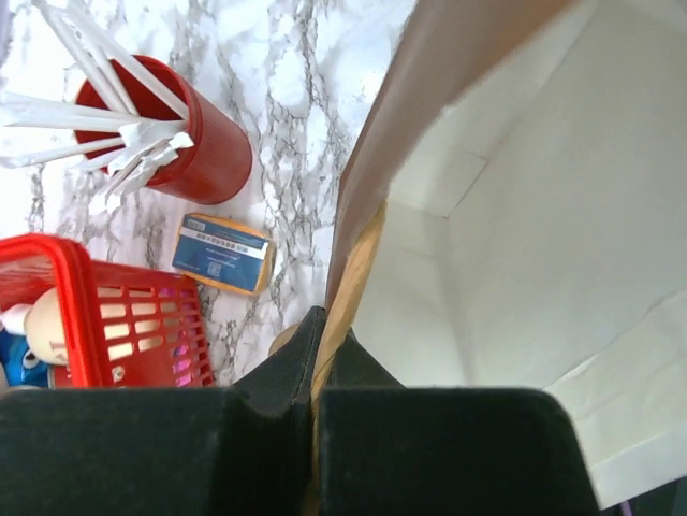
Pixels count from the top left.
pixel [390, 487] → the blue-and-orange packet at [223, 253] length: 45.6 cm.
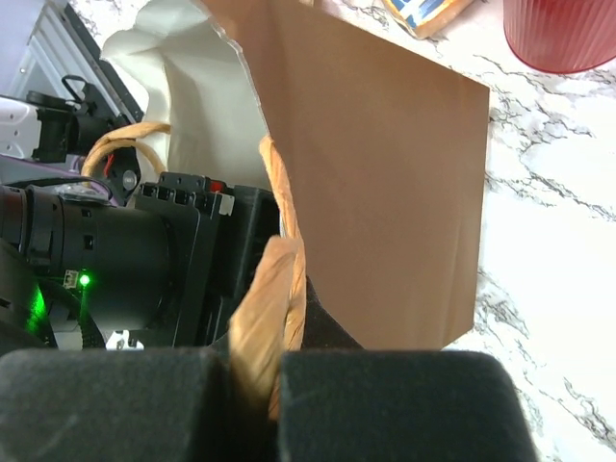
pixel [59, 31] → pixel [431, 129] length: 70.6 cm.
